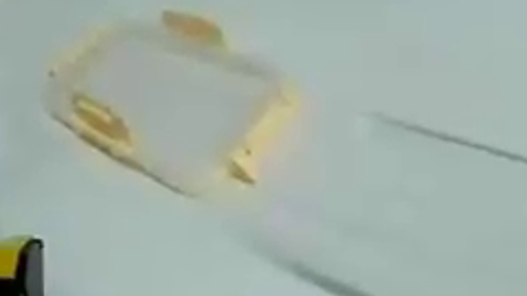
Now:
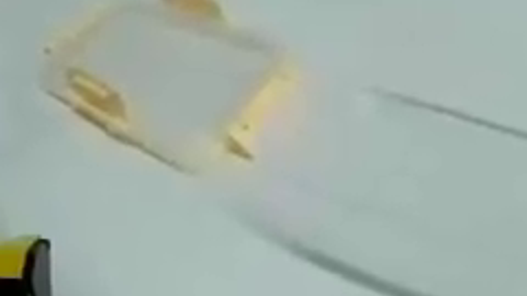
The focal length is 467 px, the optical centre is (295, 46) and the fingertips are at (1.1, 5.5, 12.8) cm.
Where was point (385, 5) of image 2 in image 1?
[383, 31]
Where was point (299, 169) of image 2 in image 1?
[301, 194]
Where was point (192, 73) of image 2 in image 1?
[194, 98]
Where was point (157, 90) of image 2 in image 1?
[160, 116]
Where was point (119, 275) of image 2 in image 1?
[120, 295]
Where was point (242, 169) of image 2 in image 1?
[245, 194]
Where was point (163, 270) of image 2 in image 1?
[165, 292]
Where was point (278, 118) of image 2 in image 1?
[278, 143]
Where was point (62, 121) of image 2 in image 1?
[67, 145]
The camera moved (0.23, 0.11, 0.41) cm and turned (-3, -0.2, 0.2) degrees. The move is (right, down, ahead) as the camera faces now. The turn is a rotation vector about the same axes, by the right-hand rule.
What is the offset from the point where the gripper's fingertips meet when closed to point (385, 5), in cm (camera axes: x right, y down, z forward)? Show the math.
Match in image 1: (383, 31)
Lens distortion: small
Corrected for the turn = (383, 31) rotated by (3, 0.2, -0.2) degrees = (385, 6)
Disparity in y = 6 - 5 = 1 px, too small to triangulate
Depth ≈ 33.9 cm
Right of the camera = (x - centre x) × depth / focal length = (385 - 295) × 33.9 / 467 = 6.5 cm
Down from the camera = (y - centre y) × depth / focal length = (5 - 46) × 33.9 / 467 = -3.0 cm
From the fingertips = (right, down, depth) - fingertips = (6.5, -3.0, 33.9) - (1.1, 5.5, 12.8) = (5.4, -8.5, 21.1) cm
Between the fingers? no
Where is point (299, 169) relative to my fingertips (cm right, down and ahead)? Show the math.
Match in image 1: (301, 194)
Lens distortion: small
Corrected for the turn = (301, 194) rotated by (3, 0.2, -0.2) degrees = (303, 167)
Disparity in x = 303 - 299 = 4 px, too small to triangulate
Depth ≈ 24.0 cm
Right of the camera ≈ 0.2 cm
Down from the camera ≈ 6.5 cm
From the fingertips = (right, down, depth) - fingertips = (0.2, 6.5, 24.0) - (1.1, 5.5, 12.8) = (-0.9, 1.0, 11.2) cm
Between the fingers? no
